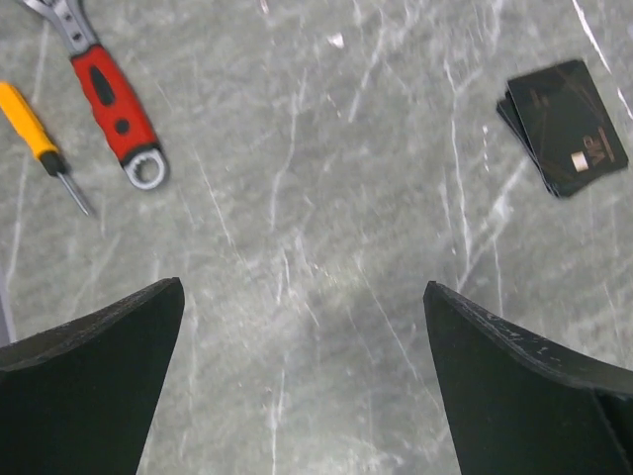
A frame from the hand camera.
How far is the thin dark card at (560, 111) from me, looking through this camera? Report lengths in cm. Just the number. 30.9
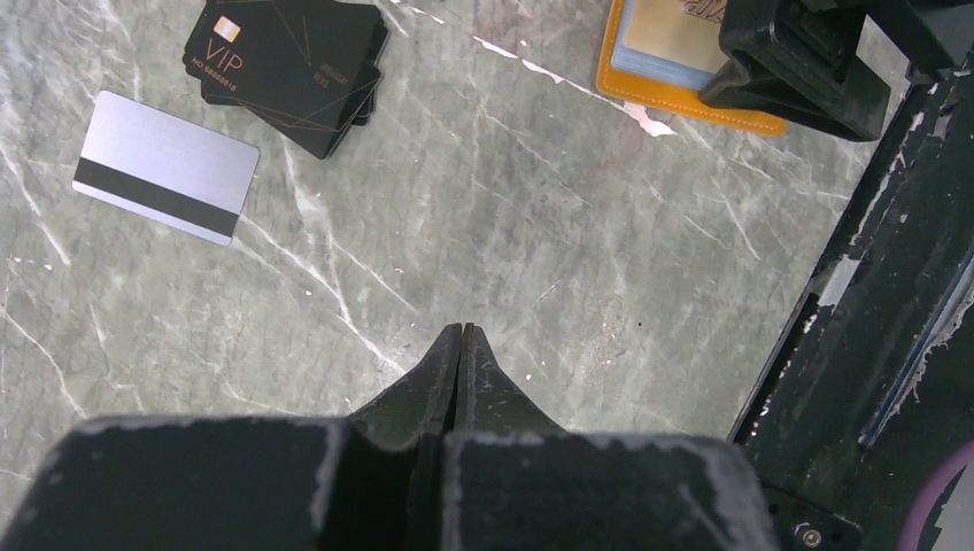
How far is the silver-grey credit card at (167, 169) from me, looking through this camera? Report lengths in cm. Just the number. 25.4
